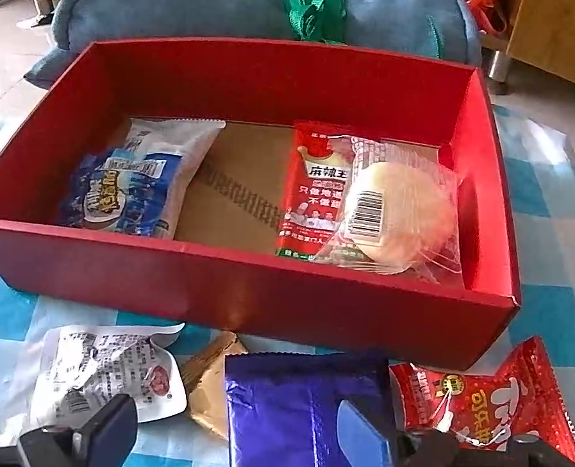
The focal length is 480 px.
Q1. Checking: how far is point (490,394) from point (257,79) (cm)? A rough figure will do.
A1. 24 centimetres.

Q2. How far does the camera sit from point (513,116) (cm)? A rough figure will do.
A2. 36 centimetres.

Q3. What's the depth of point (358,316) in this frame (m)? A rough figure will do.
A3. 0.20 metres.

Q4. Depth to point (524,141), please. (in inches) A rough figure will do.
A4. 13 inches.

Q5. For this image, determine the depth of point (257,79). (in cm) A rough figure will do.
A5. 32 centimetres.

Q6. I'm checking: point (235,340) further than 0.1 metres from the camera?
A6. Yep.

